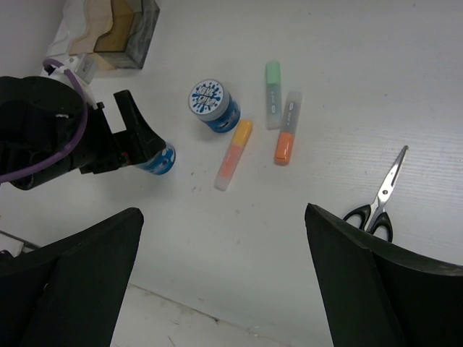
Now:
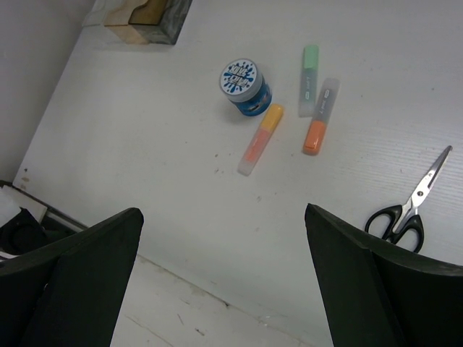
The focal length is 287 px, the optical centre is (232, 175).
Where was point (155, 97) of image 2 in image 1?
hidden
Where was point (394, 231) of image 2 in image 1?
[366, 230]
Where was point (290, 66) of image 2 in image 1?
[255, 82]
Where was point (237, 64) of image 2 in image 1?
[204, 85]
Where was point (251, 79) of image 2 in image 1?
[218, 99]
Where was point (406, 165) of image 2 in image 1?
[370, 166]
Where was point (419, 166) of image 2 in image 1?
[381, 167]
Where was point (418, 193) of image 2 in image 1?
[383, 192]
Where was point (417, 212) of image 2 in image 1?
[384, 210]
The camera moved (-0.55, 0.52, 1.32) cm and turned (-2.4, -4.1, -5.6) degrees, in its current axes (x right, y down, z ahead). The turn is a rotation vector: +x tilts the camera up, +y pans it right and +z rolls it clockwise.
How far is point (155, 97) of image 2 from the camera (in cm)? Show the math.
Same point in image 1: hidden, so can't triangulate
Depth by eye ≈ 57.7 cm
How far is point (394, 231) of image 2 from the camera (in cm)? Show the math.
Same point in image 1: (366, 230)
Lens distortion: small
Corrected for the turn = (366, 230) rotated by (2.4, 4.1, 5.6) degrees = (385, 234)
Disparity in x = 385 − 394 = -9 px, too small to triangulate
Depth by eye ≈ 35.1 cm
